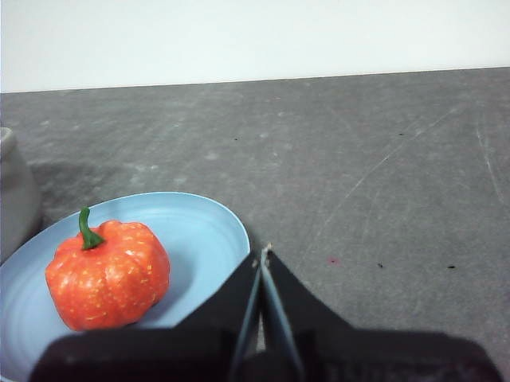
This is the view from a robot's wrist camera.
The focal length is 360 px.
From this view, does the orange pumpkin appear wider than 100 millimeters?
No

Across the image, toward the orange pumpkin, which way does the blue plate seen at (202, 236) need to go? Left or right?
Left

